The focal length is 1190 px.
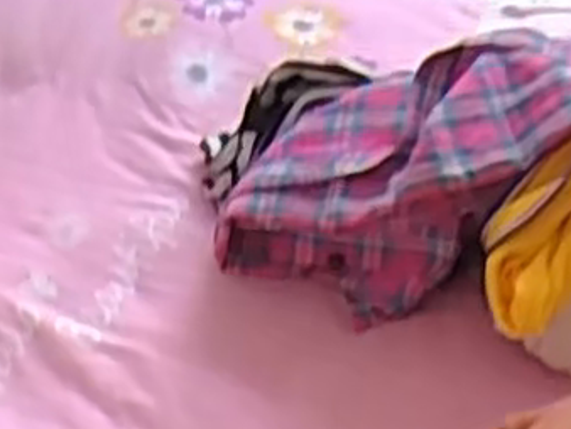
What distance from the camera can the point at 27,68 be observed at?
1.020 metres

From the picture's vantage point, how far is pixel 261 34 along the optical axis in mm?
1036

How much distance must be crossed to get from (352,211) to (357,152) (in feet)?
0.154

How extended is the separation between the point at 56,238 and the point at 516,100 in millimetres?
349

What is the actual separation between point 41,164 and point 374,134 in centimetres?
28.4

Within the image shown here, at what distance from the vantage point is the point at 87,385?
80.6 cm

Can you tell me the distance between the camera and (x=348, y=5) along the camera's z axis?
1.072 m

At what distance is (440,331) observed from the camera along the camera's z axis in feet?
2.724

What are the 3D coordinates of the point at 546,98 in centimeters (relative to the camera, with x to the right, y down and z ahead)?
(16.4, -7.2, 78.2)

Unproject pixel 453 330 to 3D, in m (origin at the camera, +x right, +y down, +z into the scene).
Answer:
(0.115, 0.080, 0.830)

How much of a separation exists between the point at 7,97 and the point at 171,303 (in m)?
0.276

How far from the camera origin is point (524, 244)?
2.483ft

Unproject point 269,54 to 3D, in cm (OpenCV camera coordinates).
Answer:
(-1.5, -13.6, 103.5)

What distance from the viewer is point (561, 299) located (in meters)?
0.749

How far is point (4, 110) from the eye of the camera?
3.292 feet

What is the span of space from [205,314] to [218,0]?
1.139 feet

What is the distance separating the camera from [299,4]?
1.068 metres

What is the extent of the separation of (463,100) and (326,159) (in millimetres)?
101
